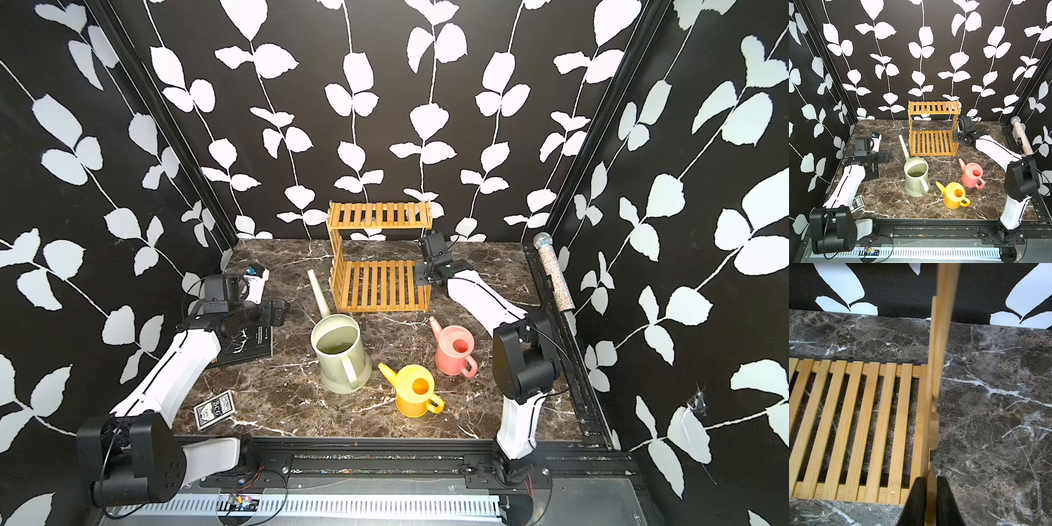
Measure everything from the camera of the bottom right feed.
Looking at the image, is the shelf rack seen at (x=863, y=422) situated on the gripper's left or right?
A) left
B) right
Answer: A) left
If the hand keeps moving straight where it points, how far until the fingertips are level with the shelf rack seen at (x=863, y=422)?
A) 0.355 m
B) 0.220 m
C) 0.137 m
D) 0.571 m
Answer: C) 0.137 m
